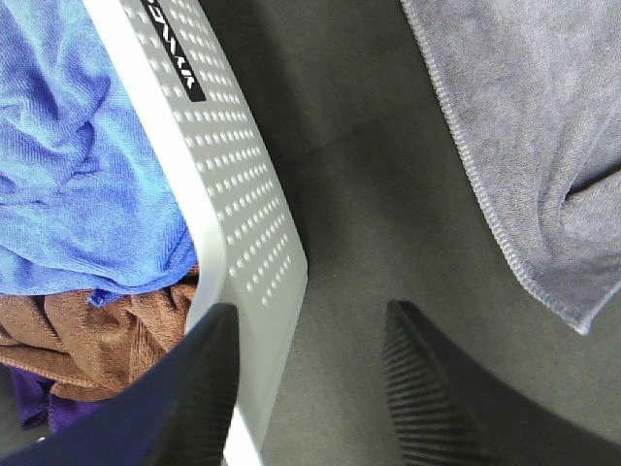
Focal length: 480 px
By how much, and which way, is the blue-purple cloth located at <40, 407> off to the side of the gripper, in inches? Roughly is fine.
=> Around 7 in to the left.
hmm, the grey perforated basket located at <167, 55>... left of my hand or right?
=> The grey perforated basket located at <167, 55>? left.
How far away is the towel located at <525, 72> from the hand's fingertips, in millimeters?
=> About 231 mm from the towel located at <525, 72>.
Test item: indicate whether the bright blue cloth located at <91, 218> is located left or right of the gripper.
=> Left.
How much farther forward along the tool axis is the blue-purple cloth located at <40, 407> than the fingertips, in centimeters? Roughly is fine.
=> Approximately 16 cm.
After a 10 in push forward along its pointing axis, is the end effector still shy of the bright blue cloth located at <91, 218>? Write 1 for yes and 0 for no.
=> 0
